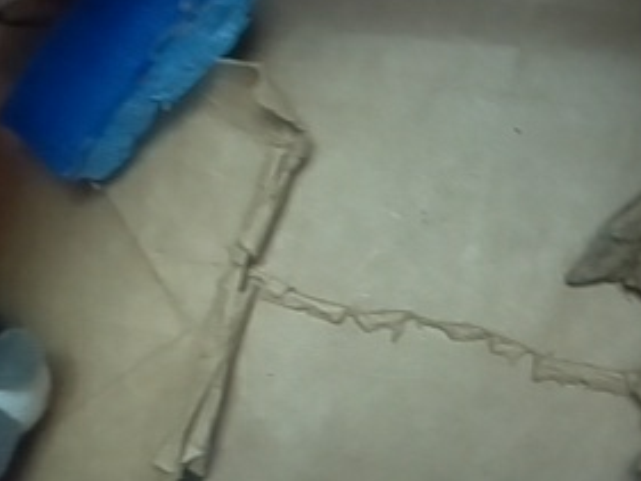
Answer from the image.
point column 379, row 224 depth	21 cm
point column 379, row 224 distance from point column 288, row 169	3 cm
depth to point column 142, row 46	20 cm
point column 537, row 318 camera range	20 cm
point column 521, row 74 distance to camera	22 cm
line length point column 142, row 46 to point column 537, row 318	12 cm
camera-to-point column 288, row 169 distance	22 cm
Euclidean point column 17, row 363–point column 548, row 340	14 cm
